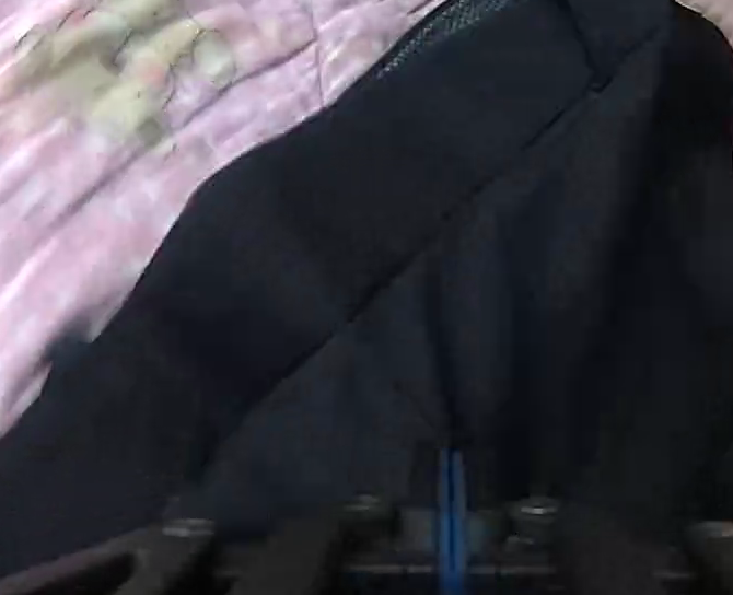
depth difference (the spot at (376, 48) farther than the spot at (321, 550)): 205 mm
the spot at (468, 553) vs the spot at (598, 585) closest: the spot at (598, 585)
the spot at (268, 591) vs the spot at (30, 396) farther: the spot at (30, 396)
